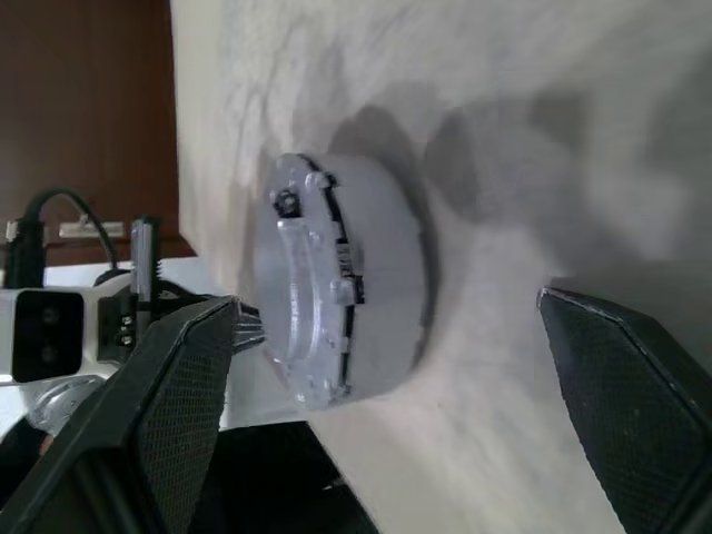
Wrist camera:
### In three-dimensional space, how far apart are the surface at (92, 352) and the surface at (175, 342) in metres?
0.189

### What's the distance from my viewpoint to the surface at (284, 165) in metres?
0.147

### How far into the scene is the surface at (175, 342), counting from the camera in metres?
0.072

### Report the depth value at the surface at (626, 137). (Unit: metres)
0.083

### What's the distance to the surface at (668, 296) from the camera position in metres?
0.082

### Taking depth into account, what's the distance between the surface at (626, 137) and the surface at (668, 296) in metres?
0.031

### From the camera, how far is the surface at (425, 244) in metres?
0.140

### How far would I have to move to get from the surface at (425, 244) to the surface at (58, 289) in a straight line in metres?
0.184

